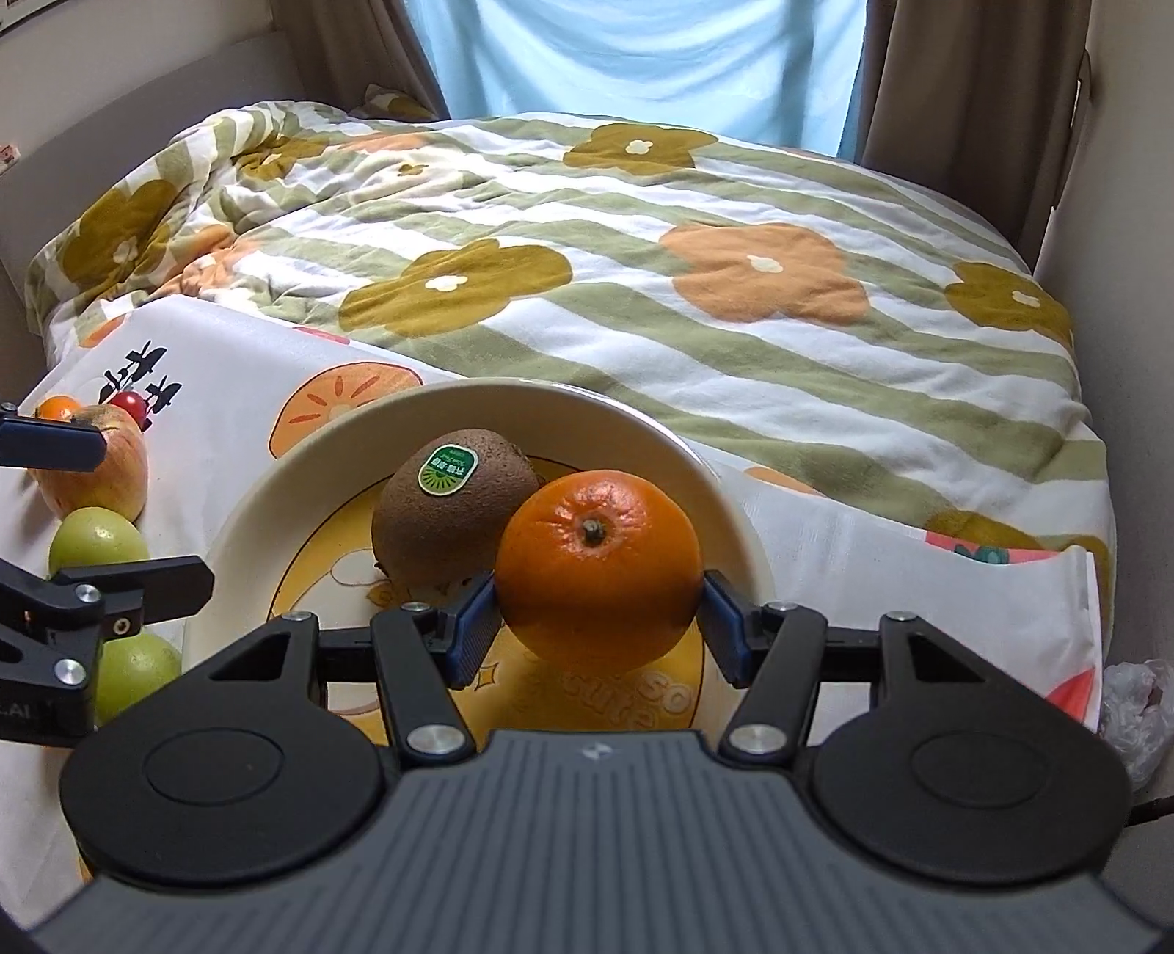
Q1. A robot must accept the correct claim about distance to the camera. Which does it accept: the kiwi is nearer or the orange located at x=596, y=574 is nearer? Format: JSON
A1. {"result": "the orange is nearer"}

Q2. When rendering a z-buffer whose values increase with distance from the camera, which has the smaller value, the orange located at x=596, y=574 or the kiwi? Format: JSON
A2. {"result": "the orange"}

